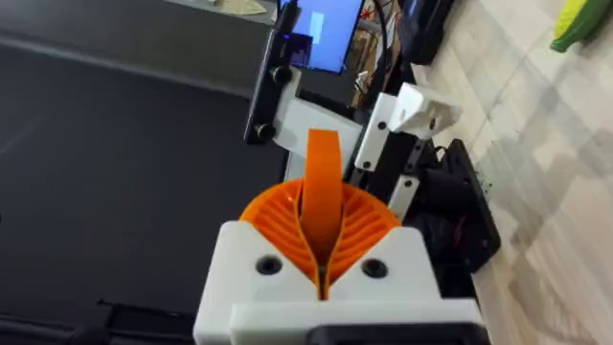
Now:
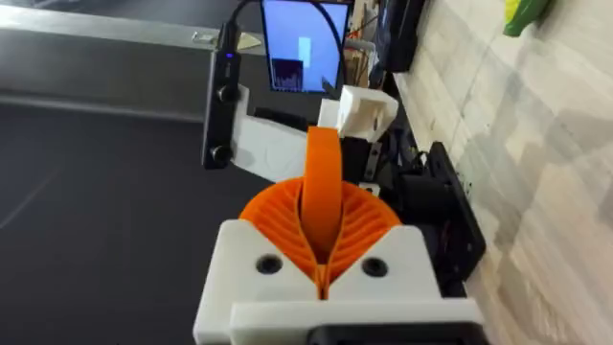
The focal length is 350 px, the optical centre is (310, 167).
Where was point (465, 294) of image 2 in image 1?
[471, 289]
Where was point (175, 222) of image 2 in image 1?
[166, 186]
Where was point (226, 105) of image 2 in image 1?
[276, 86]
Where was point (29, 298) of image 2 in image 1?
[14, 247]
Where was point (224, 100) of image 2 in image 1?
[276, 80]
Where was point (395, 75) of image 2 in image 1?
[413, 65]
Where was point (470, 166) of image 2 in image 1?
[492, 167]
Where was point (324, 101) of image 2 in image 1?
[382, 94]
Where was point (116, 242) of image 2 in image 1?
[105, 200]
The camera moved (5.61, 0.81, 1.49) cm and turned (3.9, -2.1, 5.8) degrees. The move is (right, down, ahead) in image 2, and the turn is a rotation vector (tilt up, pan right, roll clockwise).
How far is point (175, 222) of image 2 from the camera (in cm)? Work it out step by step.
Match in image 1: (166, 186)
Lens distortion: small
Without the rotation = (166, 186) rotated by (-3.9, 2.1, -5.8) degrees = (184, 223)
Disparity in x = 184 - 175 = 9 px, too small to triangulate
Estimated depth: about 262.3 cm
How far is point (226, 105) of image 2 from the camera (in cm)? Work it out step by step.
Match in image 1: (276, 86)
Lens distortion: small
Without the rotation = (276, 86) rotated by (-3.9, 2.1, -5.8) degrees = (283, 114)
Disparity in x = 283 - 226 = 57 px
Pixels from centre = 283 - 310 = -27 px
Depth = (focal length * move right - pixels from centre * move ahead) / disparity = (350 * 5.61 - (-27) * 1.49) / 57 = (1963.5 - (-40.23)) / 57 = 2003.73 / 57 = 35.2 cm
